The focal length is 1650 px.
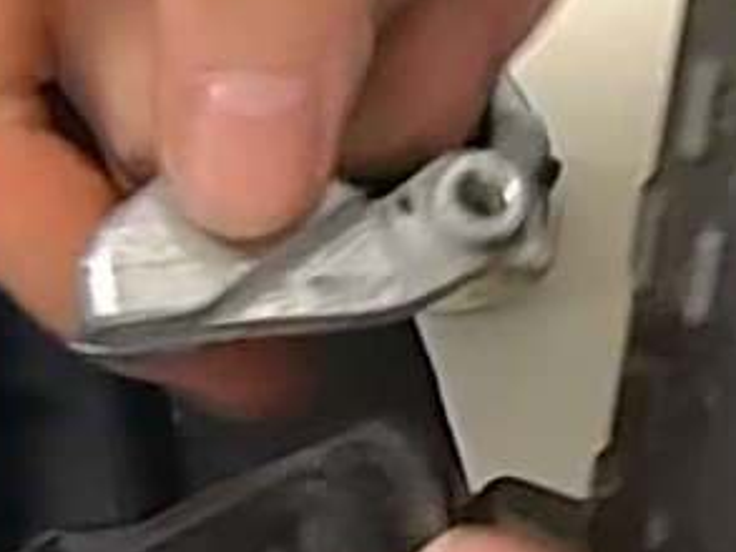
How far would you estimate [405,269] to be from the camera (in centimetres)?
16.6

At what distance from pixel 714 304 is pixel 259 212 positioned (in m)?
0.04

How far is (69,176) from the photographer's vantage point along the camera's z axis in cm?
17.3

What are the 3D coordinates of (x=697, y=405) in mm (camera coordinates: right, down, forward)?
(26, 10, 138)

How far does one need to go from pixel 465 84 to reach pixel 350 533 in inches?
2.02

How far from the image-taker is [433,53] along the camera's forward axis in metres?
0.18

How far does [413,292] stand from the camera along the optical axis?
0.544ft

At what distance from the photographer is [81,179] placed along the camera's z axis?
0.571 feet

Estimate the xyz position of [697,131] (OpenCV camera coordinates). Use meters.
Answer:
(0.025, -0.011, 0.133)

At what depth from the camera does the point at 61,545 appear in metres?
0.19

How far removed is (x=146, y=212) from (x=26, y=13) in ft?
0.09

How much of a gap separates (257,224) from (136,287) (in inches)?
0.51

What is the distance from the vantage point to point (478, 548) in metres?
0.14

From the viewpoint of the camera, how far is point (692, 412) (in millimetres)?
138

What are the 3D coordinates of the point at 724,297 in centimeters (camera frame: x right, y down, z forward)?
(2.8, 0.2, 13.4)

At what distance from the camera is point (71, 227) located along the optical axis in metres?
0.17
